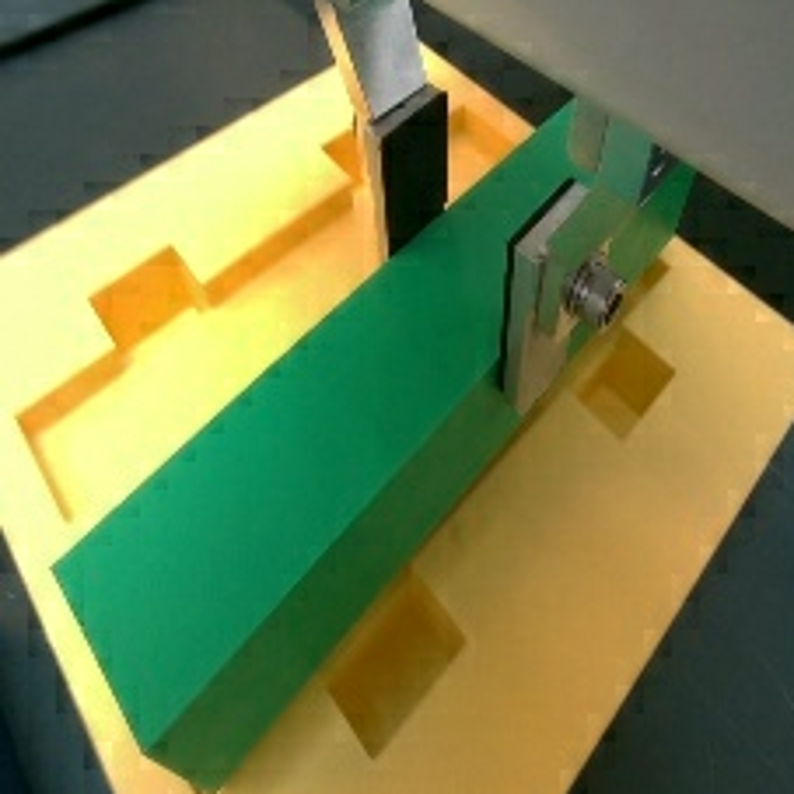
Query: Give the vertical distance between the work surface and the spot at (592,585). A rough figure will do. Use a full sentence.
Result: Measured up from the work surface, the spot at (592,585) is at 5 cm.
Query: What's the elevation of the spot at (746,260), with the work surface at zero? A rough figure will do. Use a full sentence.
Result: Measured up from the work surface, the spot at (746,260) is at 2 cm.
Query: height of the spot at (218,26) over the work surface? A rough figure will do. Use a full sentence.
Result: Relative to the work surface, the height of the spot at (218,26) is 0 cm.
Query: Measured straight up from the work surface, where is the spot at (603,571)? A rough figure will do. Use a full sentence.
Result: Relative to the work surface, the height of the spot at (603,571) is 5 cm.
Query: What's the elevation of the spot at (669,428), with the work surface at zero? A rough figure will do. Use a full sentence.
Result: The spot at (669,428) is 5 cm above the work surface.
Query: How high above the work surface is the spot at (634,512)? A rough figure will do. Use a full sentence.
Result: The spot at (634,512) is 5 cm above the work surface.
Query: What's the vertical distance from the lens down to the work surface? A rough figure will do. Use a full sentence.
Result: The lens's height over the work surface is 19 cm.
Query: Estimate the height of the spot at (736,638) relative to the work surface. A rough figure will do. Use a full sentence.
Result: The spot at (736,638) is 0 cm above the work surface.
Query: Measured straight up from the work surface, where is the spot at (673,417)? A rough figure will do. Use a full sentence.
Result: The spot at (673,417) is 5 cm above the work surface.
